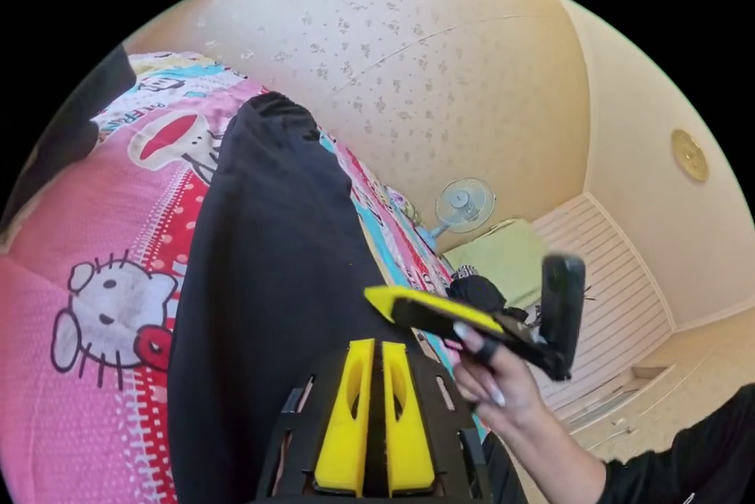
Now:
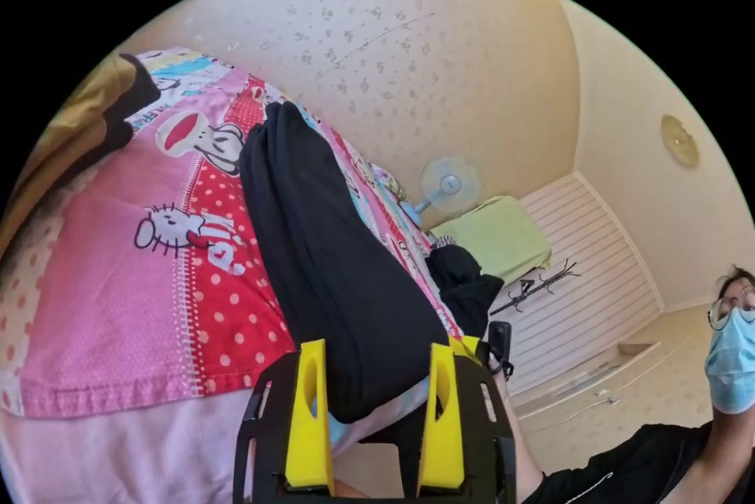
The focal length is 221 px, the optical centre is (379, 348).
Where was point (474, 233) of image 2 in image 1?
[488, 259]
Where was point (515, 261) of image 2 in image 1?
[529, 286]
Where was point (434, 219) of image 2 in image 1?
[448, 243]
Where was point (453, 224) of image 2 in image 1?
[467, 249]
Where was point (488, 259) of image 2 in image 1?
[501, 284]
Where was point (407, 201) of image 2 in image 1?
[422, 226]
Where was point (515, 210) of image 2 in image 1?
[527, 233]
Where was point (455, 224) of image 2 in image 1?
[468, 249]
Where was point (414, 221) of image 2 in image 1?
[430, 246]
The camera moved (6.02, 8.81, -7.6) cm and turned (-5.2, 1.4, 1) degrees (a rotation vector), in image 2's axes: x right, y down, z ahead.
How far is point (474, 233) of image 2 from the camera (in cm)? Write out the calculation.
Match in image 1: (488, 259)
Lens distortion: too large to triangulate
Depth by eye ≈ 235.6 cm
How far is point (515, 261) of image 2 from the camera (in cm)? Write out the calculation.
Match in image 1: (529, 286)
Lens distortion: too large to triangulate
Depth by eye ≈ 217.5 cm
